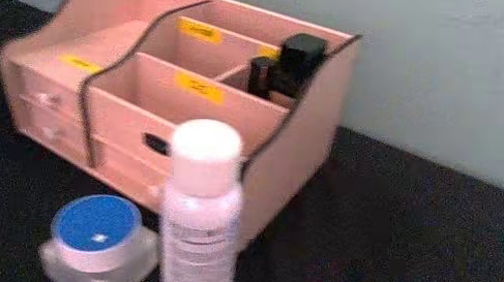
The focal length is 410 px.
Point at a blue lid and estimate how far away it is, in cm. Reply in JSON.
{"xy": [93, 223], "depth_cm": 26.7}
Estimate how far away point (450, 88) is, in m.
0.435
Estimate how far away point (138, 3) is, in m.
0.486
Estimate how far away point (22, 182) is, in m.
0.370
